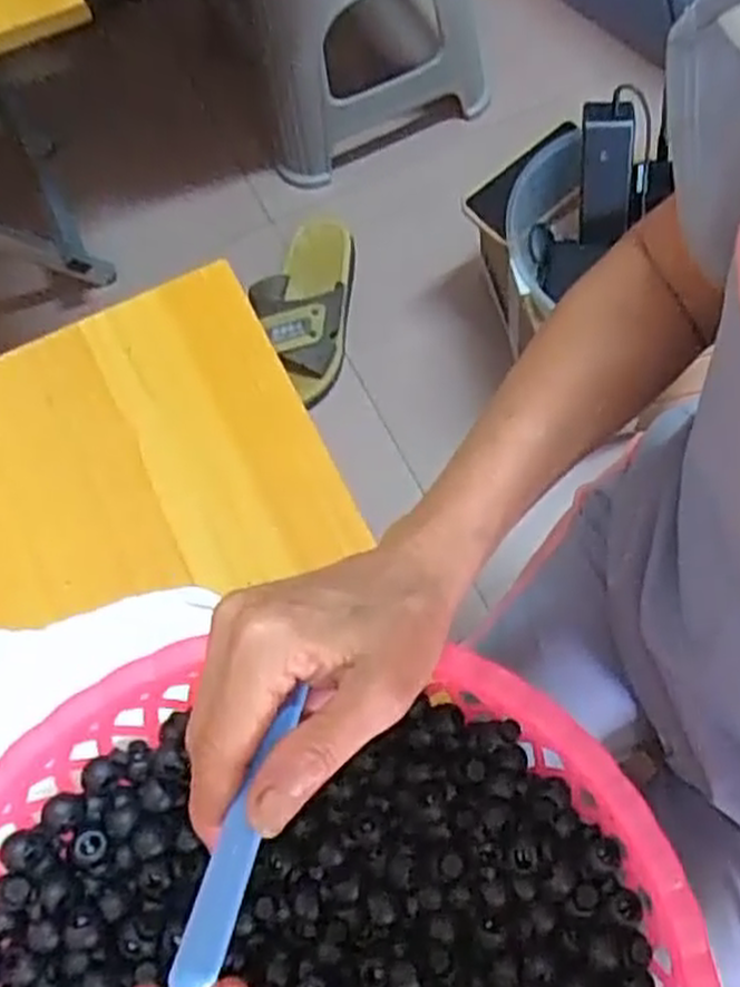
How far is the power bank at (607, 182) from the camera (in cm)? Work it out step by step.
Edges: (610, 101), (604, 248)
Real size across the line of sight: about 14.7 cm
Size in the image = sqrt((610 - 604)^2 + (248 - 101)^2) = 147 px
Focal length: about 850 px
Depth = focal length * real size / size in the image = 850 * 14.7 / 147 = 85.0 cm
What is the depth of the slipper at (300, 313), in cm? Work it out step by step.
Edges: (327, 220), (306, 408)
Real size across the line of sight: about 22.8 cm
Size in the image = sqrt((327 - 306)^2 + (408 - 220)^2) = 189 px
Depth = focal length * real size / size in the image = 850 * 22.8 / 189 = 102.5 cm
